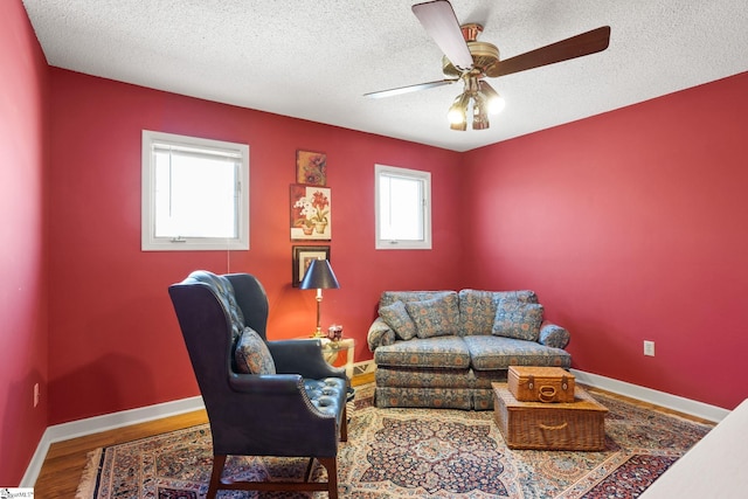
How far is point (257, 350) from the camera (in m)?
1.946
